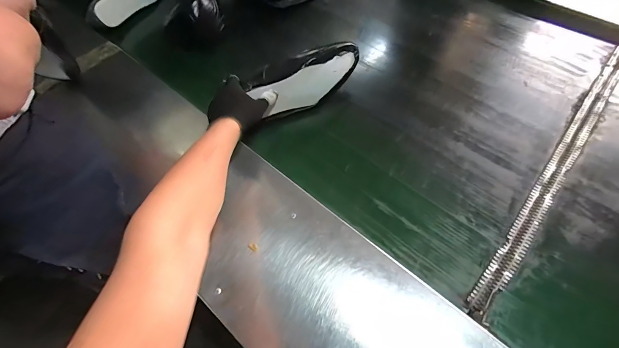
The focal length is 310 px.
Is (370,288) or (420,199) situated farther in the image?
(420,199)

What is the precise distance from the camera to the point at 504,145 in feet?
1.874

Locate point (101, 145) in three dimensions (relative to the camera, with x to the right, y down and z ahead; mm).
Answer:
(-324, -44, 478)

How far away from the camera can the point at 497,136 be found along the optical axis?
23.01 inches

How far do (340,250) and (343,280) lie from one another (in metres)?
0.045

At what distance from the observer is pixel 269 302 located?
16.72 inches

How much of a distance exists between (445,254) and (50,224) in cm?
56.7

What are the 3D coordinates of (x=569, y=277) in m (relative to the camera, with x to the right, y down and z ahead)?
(0.377, 0.151, 0.445)

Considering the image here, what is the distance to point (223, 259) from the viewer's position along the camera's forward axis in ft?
1.481

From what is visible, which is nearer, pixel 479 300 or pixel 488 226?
pixel 479 300

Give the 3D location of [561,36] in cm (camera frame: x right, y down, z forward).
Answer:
(60.0, -32.7, 73.0)

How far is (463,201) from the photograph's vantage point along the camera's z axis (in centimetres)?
51.3

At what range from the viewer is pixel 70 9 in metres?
0.949

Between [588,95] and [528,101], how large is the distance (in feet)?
0.384

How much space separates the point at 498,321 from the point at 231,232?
0.397 meters

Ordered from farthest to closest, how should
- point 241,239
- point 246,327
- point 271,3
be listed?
point 271,3, point 241,239, point 246,327

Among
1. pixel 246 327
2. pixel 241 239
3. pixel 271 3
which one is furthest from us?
pixel 271 3

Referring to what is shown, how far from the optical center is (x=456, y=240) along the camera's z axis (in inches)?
18.97

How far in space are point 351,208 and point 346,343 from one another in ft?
0.654

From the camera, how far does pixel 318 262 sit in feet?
1.473

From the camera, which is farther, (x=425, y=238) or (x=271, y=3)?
(x=271, y=3)

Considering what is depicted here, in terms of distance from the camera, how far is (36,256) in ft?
1.367

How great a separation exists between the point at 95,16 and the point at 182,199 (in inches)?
28.87
